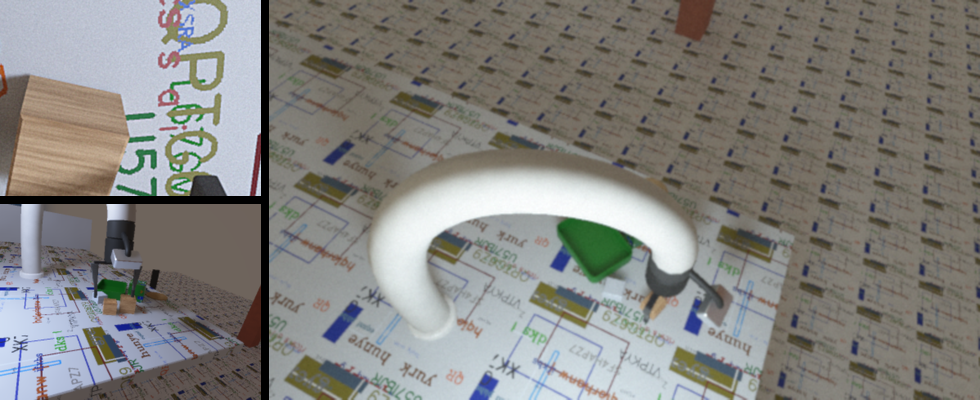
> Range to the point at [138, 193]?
Approximately 20.8 cm
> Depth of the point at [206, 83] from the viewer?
Approximately 18.7 cm
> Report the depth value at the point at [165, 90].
Approximately 18.7 cm
